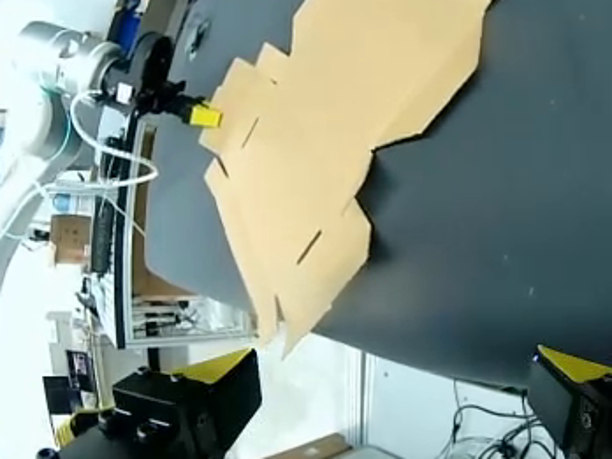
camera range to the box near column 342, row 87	12.7 in.
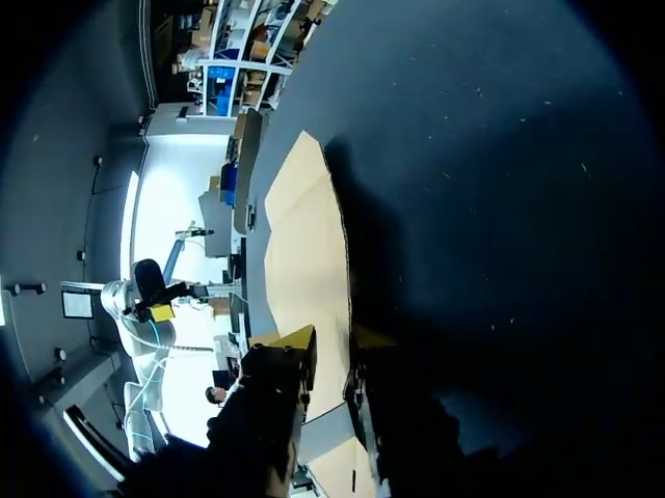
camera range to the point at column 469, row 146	2.4 in.
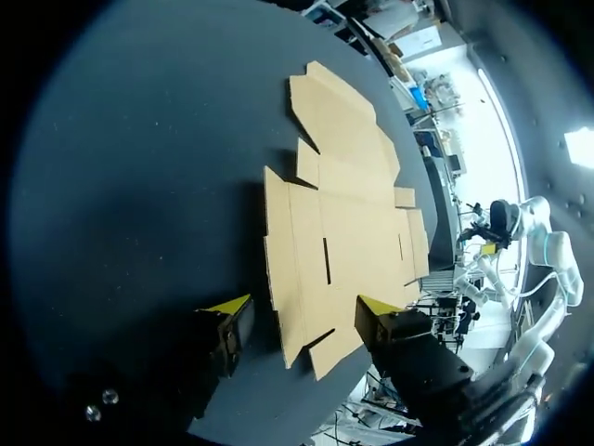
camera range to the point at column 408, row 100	52.5 in.
